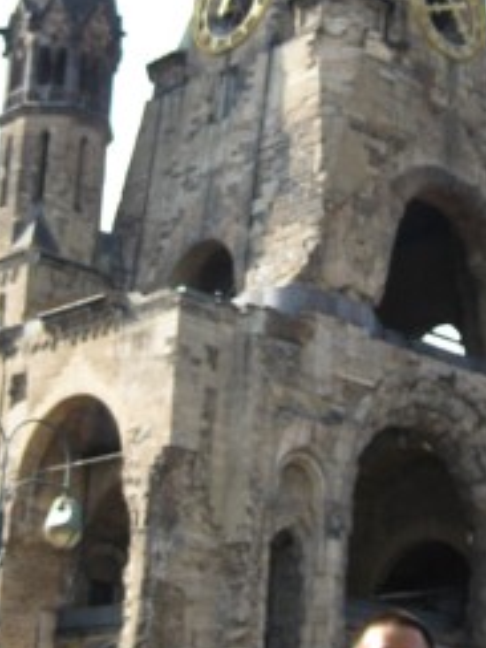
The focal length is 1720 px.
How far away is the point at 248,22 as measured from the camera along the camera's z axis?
52.5m

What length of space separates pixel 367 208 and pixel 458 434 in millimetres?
6829

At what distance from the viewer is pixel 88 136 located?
172ft

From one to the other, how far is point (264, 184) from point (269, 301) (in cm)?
452

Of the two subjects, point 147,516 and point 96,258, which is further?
point 96,258

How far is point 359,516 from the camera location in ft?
181

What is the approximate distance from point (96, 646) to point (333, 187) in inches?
542

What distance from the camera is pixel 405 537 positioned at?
176ft

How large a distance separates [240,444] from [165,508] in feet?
8.86

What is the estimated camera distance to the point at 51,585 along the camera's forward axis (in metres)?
47.7

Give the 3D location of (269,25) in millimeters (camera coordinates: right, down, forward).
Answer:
(796, -9068, 51739)

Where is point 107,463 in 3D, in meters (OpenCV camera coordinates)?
(-3.84, 3.93, 49.58)

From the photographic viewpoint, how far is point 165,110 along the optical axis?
5498cm

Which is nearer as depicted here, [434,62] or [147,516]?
[147,516]

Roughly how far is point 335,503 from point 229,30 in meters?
16.6

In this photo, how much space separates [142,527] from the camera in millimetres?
41884

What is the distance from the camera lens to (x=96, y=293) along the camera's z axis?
167ft

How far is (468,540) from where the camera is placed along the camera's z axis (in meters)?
50.8

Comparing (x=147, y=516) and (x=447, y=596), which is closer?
(x=147, y=516)

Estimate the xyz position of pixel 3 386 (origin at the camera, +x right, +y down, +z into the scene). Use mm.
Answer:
(-6675, 1720, 48694)

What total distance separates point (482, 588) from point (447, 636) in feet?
5.36
